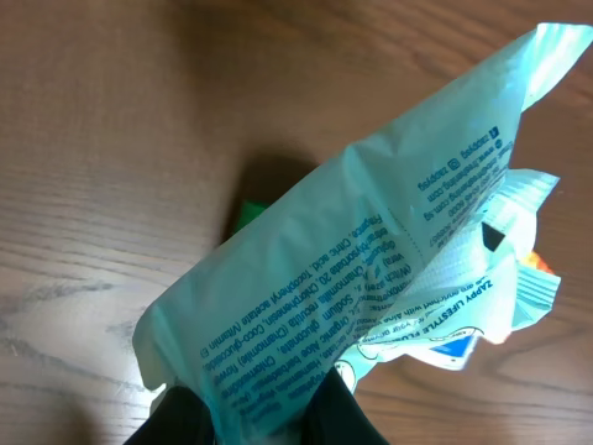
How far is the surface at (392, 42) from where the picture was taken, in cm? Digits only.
28.7
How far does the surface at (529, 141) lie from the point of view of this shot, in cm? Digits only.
33.4
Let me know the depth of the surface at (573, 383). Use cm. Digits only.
40.0
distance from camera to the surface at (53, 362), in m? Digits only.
0.257
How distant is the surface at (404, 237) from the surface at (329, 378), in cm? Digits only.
2.9
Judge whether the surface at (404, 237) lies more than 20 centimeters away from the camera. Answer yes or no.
no
